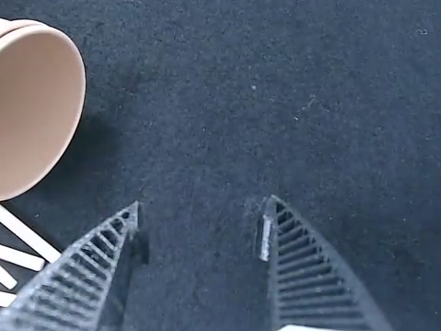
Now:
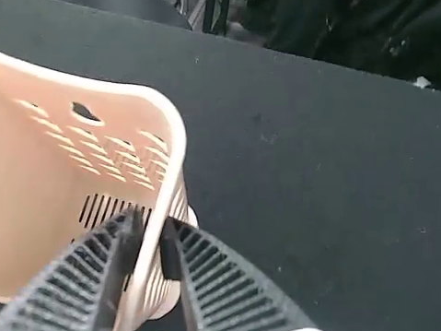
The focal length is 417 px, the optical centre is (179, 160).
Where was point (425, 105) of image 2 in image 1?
out of view
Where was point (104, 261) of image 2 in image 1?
on the gripper
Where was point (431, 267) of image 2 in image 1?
out of view
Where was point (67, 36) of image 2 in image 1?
out of view
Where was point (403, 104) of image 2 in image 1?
out of view
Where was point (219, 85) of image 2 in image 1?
out of view
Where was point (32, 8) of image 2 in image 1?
out of view
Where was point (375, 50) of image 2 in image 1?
out of view
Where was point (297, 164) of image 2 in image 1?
out of view
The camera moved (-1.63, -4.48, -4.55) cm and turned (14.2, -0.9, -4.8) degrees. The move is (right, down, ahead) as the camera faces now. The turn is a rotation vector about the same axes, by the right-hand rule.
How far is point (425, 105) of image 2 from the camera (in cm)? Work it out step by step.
Match in image 1: out of view, so can't triangulate
Depth by eye ≈ 33.2 cm
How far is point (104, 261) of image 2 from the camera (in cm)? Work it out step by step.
Match in image 1: it moves with the camera, so can't triangulate
Depth by eye ≈ 10.6 cm
